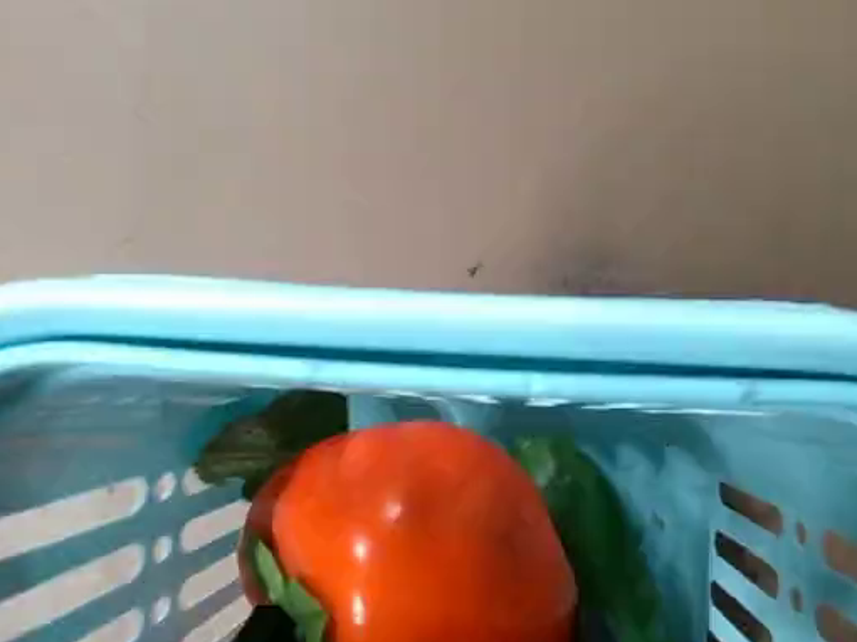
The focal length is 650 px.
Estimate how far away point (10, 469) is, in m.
0.116
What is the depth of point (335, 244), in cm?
23.2
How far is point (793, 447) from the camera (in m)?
0.150
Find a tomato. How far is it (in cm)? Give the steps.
Position in the image: (417, 530)
Edges: (325, 640), (558, 540)
Size in the image = √((558 - 325)² + (640 - 540)²) = 254 px
Real size ≈ 5.2 cm
Distance from the camera = focal length · real size / size in the image = 650 · 5.2 / 254 = 13.3 cm
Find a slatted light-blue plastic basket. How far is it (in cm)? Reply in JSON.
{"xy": [800, 457], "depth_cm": 14.9}
